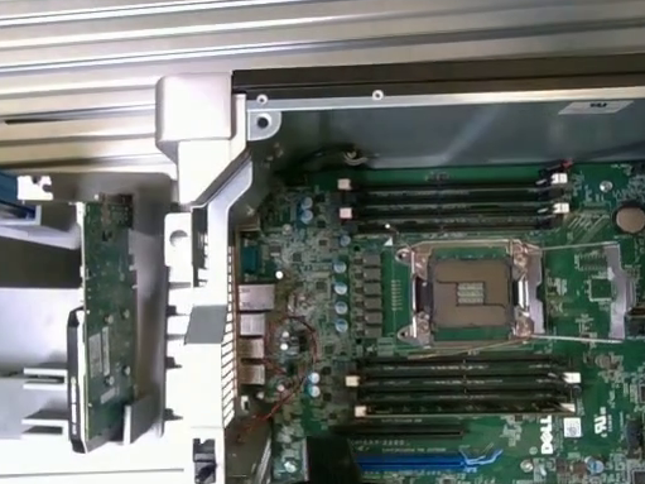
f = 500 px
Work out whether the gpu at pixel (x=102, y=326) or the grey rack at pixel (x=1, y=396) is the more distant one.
grey rack
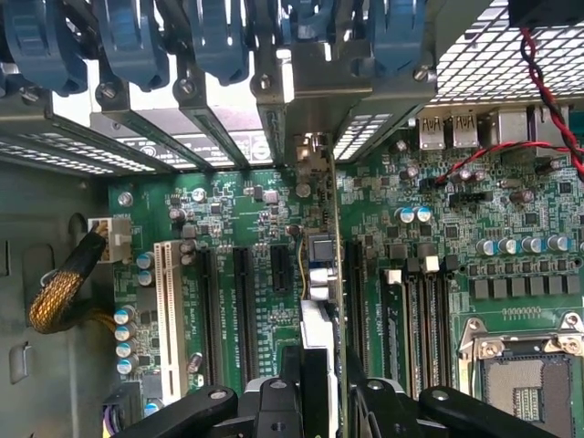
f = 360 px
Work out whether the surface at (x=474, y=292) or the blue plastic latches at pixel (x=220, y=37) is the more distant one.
surface at (x=474, y=292)
